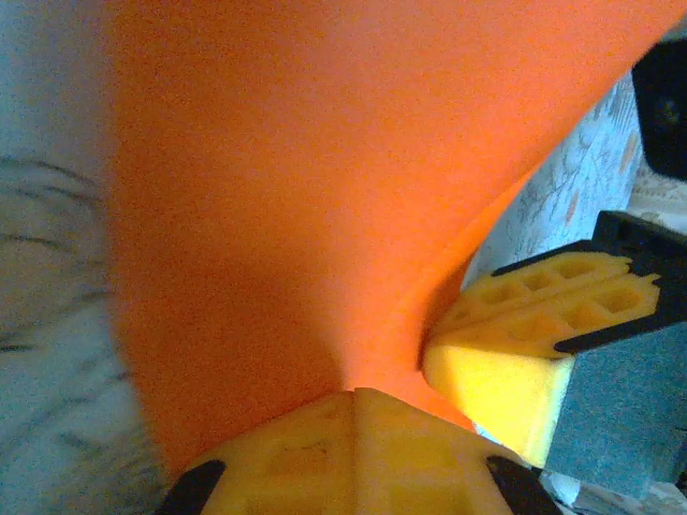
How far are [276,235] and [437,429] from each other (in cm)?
4.3

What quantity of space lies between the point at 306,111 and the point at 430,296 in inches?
2.78

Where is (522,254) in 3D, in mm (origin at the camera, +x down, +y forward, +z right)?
(-1, 184, 77)

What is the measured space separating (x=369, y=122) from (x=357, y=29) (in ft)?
0.05

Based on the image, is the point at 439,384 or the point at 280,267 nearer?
the point at 280,267

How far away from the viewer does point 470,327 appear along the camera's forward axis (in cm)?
11.7

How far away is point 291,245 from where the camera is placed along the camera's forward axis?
0.227 ft

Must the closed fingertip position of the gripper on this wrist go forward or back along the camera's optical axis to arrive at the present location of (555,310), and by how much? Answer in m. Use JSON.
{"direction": "forward", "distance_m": 0.018}

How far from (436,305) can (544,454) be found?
47 millimetres

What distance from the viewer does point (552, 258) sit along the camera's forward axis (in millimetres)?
137

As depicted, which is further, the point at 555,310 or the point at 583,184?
the point at 583,184

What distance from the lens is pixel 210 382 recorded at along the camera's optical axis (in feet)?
0.21

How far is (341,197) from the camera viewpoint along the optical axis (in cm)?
7.5

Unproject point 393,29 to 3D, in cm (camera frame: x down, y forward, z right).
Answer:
(-3.7, 6.8, 0.8)

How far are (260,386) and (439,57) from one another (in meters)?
0.07

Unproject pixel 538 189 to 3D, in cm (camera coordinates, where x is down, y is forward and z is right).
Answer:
(-2.9, 17.6, 8.1)

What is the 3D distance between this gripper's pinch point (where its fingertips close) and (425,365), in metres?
0.04

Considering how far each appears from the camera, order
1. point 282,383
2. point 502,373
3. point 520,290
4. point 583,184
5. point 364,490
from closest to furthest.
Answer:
1. point 364,490
2. point 282,383
3. point 502,373
4. point 520,290
5. point 583,184

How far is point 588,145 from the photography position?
0.759 feet

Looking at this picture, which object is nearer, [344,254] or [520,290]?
[344,254]

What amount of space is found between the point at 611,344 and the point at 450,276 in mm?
45

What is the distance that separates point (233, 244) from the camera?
0.06 metres

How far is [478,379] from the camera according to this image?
0.362ft

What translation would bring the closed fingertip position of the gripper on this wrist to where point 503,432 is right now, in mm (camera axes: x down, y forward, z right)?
(11, 14, 39)

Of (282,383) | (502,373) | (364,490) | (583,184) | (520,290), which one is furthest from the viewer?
(583,184)

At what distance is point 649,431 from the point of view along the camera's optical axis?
0.10 meters

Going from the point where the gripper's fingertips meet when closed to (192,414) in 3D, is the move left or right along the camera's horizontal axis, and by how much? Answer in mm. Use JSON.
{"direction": "left", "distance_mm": 25}
